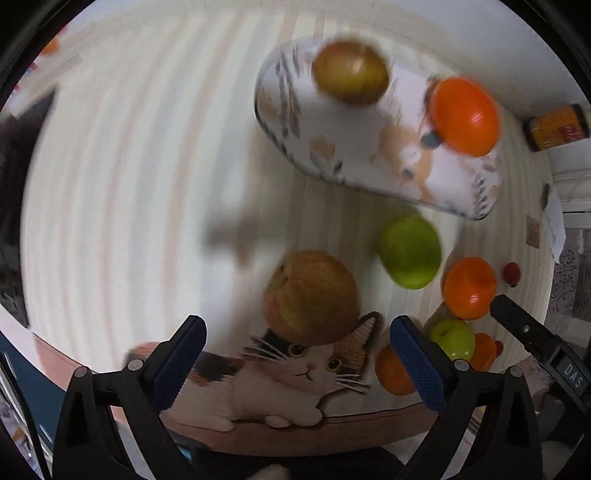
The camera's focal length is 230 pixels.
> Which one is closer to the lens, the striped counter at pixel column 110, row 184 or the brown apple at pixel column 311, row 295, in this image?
the brown apple
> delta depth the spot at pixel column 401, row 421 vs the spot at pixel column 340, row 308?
0.072 metres
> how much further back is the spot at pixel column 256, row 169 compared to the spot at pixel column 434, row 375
0.110 metres
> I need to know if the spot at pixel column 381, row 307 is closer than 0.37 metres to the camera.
yes
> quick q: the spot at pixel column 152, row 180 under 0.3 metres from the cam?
yes
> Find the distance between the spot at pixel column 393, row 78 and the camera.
0.167 metres
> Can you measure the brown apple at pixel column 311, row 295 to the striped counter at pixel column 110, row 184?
0.207 metres
